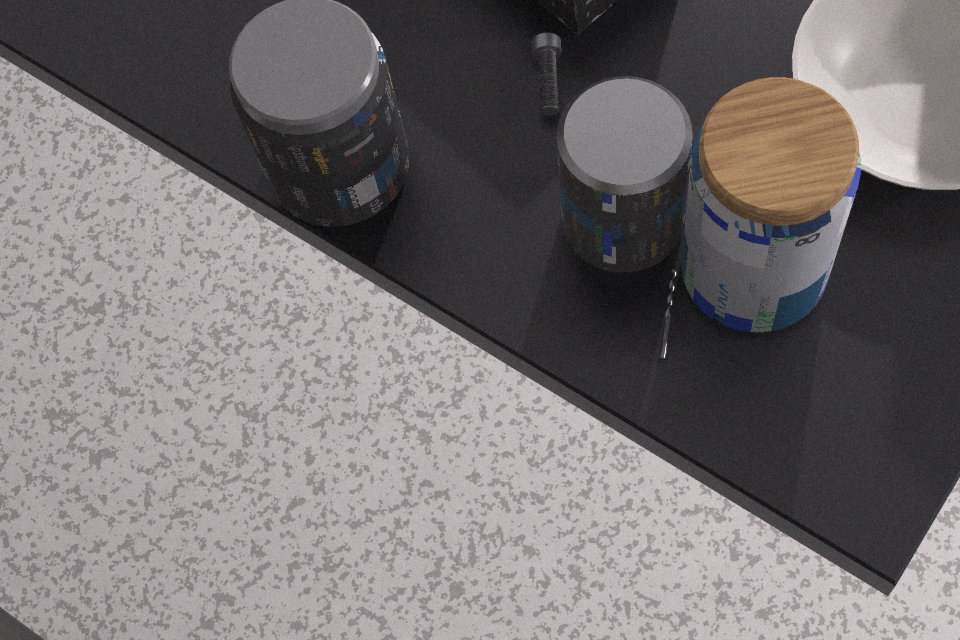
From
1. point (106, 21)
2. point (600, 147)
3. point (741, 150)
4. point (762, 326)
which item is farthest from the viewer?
point (106, 21)

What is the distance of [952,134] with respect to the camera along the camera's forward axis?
0.93 m

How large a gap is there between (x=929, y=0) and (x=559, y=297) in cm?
30.0

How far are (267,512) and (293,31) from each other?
89.3cm

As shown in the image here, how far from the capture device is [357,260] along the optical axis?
0.94m

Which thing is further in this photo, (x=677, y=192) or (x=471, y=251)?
(x=471, y=251)

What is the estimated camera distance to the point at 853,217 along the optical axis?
36.31 inches

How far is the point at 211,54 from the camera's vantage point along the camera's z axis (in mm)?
1004

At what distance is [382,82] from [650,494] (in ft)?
2.85

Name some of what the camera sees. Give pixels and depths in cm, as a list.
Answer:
- jar [768,202]: 76.1 cm

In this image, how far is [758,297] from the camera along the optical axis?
2.776 feet

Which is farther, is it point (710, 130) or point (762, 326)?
point (762, 326)

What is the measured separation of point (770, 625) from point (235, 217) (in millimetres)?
764

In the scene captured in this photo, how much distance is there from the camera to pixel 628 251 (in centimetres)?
88.8

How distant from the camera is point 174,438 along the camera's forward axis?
1699mm

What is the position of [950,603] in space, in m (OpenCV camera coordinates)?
(0.480, 0.289, 1.561)

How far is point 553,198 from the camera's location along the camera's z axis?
3.096ft

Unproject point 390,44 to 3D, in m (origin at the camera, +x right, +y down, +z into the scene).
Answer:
(-0.058, -0.179, 0.996)
